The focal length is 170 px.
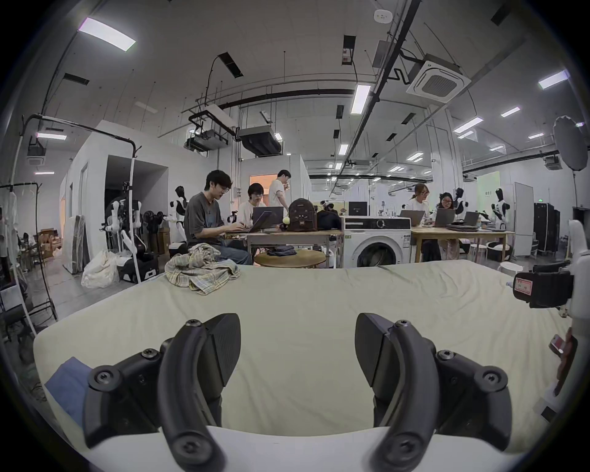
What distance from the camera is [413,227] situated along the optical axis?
1536 mm

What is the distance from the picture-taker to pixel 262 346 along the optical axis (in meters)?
0.343

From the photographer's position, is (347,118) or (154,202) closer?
(154,202)

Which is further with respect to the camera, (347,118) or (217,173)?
(347,118)

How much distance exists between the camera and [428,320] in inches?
14.31

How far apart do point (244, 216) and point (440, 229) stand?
2144 mm

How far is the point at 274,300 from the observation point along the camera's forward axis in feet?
1.896

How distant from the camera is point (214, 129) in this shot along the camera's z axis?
473.8cm

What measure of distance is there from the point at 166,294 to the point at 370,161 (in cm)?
916.8

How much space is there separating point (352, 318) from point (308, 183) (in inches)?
293.27

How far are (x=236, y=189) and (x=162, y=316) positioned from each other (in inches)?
238.27

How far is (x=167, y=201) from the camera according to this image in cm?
376.4

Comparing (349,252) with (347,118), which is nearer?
(349,252)

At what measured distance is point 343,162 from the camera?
7.617 metres

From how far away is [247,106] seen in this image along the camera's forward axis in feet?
16.629

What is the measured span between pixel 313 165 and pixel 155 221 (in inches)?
271.25

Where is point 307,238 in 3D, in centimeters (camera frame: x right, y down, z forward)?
(9.9, 1.6, 141.8)

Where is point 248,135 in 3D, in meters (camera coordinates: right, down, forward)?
(-1.383, -3.011, 4.549)

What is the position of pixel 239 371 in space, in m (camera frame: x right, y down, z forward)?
(-0.107, 0.259, 0.262)

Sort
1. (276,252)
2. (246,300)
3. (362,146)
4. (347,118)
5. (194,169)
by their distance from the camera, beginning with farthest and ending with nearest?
(362,146), (347,118), (194,169), (276,252), (246,300)

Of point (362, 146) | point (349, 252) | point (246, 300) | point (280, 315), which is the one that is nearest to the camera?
point (280, 315)

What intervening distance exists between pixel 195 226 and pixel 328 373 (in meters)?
1.409

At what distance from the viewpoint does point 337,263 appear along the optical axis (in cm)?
151.4
